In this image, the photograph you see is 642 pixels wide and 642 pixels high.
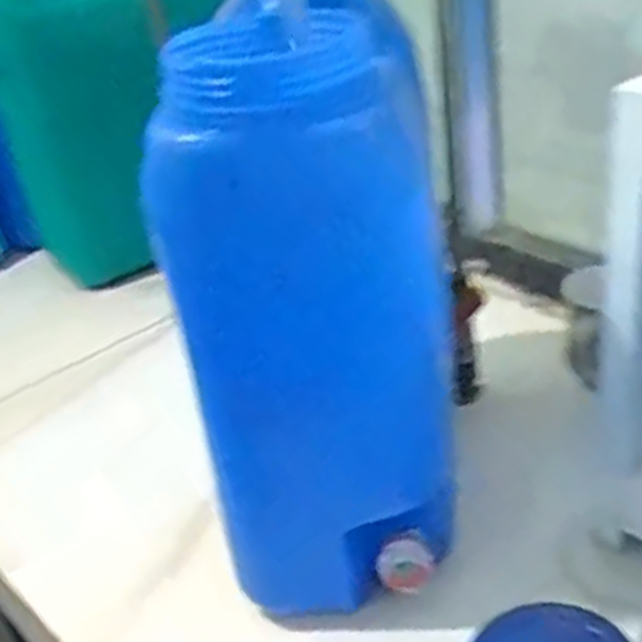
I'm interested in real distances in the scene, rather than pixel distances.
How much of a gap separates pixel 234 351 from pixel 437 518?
197 mm

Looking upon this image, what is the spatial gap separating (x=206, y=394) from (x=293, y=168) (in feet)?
0.534

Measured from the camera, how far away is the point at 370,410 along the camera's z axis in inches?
25.35

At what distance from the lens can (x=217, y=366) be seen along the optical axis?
0.616m

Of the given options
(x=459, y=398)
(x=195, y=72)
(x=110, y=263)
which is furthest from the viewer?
(x=110, y=263)

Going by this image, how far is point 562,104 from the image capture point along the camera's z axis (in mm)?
940

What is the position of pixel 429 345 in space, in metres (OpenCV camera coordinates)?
(0.072, 0.017, 0.639)

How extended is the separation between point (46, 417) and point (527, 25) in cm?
60.6

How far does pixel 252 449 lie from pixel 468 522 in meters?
0.248

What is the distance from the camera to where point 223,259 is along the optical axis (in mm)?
579

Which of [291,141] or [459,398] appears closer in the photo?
[291,141]

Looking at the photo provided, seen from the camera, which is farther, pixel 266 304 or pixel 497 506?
pixel 497 506

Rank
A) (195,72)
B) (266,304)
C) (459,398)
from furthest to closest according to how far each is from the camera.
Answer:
(459,398) → (266,304) → (195,72)

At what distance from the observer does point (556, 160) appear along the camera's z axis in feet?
3.181

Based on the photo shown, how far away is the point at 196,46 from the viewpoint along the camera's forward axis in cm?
54.5

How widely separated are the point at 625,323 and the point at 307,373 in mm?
214

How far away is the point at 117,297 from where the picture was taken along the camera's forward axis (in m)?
1.151

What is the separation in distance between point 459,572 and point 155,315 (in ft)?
1.683

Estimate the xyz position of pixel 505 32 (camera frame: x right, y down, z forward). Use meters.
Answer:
(0.175, -0.271, 0.930)

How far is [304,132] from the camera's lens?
0.536 meters

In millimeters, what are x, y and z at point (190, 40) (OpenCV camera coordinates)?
(-71, -154, 552)

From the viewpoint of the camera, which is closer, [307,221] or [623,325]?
[307,221]

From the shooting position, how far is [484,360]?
0.950 metres
